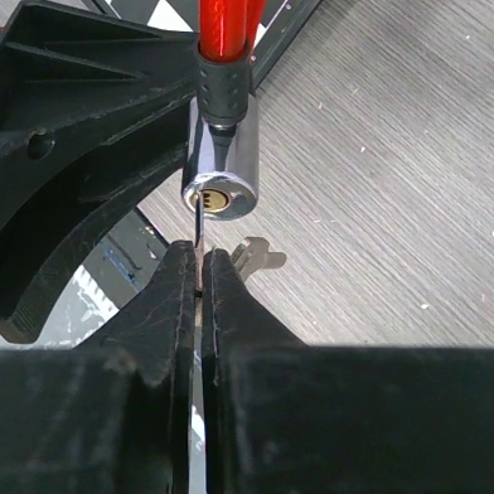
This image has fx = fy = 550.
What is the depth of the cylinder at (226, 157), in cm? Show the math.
Actual size ≈ 2.2 cm
Opposite edges: (187, 157), (258, 157)
Size in pixels = 258 − 187 = 71 px
Distance from the camera = focal length × actual size ÷ size in pixels = 550 × 2.2 ÷ 71 = 17.0 cm
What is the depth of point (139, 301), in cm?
10.1
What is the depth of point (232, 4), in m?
0.14
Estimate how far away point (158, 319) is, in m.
0.09
